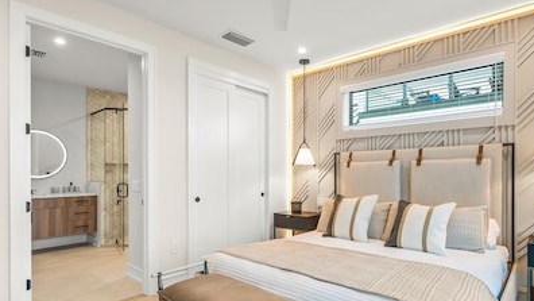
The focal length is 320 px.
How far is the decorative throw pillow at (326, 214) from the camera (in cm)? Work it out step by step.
Endpoints: (331, 197), (320, 232)
Real size ≈ 39.5 cm
Apparent size = √((331 − 320)² + (232 − 197)²) = 37 px
Distance from the camera = focal length × real size / apparent size = 320 × 39.5 / 37 = 341.6 cm
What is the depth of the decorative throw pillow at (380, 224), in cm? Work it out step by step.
Endpoints: (386, 202), (377, 240)
Real size ≈ 38.3 cm
Apparent size = √((386 − 377)² + (240 − 202)²) = 39 px
Distance from the camera = focal length × real size / apparent size = 320 × 38.3 / 39 = 314.3 cm
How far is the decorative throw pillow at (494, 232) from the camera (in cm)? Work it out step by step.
Endpoints: (494, 218), (491, 249)
Real size ≈ 27.8 cm
Apparent size = √((494 − 491)² + (249 − 218)²) = 31 px
Distance from the camera = focal length × real size / apparent size = 320 × 27.8 / 31 = 287.0 cm
